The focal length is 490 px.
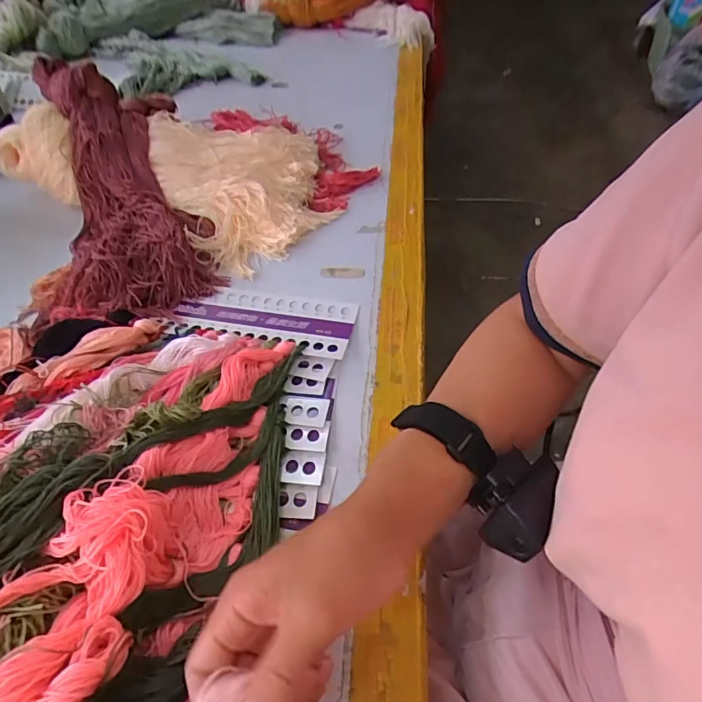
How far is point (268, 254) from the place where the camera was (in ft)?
1.841

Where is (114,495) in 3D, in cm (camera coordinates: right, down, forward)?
(-14.5, 8.9, 30.1)

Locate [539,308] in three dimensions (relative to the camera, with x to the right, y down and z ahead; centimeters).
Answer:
(12.8, -2.9, 33.3)

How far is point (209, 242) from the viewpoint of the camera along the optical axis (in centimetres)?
56.0

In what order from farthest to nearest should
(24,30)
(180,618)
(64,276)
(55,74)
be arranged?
(24,30) → (55,74) → (64,276) → (180,618)

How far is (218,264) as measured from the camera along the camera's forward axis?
0.546 meters

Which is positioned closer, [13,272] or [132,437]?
[132,437]

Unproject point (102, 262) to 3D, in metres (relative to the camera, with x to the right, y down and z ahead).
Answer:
(-0.245, -0.088, 0.487)

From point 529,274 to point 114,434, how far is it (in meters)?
0.318

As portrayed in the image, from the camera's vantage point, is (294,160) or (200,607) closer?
(200,607)

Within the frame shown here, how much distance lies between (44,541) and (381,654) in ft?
0.694

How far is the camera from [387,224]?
60.4 cm

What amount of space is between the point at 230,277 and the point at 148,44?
2.735 ft

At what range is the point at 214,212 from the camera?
599 mm

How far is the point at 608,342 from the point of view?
0.303 metres

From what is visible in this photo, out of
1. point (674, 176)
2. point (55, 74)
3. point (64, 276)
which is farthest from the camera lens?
point (55, 74)

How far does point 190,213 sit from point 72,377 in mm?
267

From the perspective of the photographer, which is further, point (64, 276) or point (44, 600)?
point (64, 276)

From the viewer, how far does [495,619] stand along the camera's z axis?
1.089ft

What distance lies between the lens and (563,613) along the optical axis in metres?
0.301

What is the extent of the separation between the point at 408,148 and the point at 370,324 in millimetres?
380

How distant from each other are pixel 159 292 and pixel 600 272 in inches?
15.66

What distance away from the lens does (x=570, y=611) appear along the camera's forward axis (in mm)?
298
